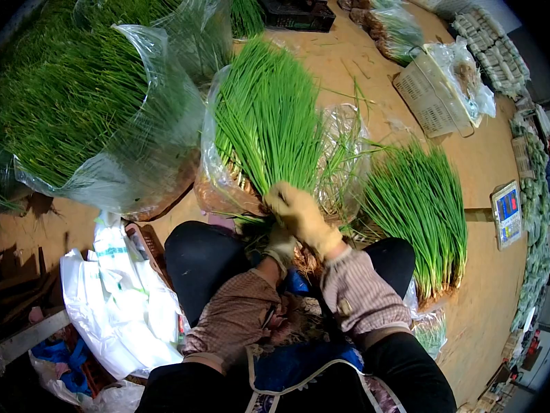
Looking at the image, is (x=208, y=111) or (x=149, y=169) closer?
(x=149, y=169)

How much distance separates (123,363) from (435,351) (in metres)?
1.376

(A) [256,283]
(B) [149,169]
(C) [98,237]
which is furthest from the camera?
(C) [98,237]

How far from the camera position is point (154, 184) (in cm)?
49.3

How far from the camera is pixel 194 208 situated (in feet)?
2.390

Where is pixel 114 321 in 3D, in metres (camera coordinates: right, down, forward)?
(-0.477, 0.336, 0.423)

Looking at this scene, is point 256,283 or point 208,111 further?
point 208,111

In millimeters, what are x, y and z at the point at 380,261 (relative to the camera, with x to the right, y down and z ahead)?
(243, 121, 432)

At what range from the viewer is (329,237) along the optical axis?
32.6 cm

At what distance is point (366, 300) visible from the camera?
0.288 meters

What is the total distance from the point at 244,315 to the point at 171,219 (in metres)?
0.535

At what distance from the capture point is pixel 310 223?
0.338 meters

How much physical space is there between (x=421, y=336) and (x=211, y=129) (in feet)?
3.954

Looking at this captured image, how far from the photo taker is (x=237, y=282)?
330 millimetres

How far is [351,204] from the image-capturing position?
764 millimetres

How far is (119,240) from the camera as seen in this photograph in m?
0.506

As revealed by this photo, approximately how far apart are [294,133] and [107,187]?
0.531 m

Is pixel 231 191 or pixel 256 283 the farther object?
pixel 231 191

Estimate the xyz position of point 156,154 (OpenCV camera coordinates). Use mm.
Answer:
(-252, -115, 396)

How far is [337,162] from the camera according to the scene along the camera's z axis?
81.7 cm

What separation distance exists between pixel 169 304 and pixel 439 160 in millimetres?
1052

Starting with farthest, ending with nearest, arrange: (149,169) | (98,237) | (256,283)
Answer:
(98,237), (149,169), (256,283)

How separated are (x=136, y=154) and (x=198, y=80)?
0.410m
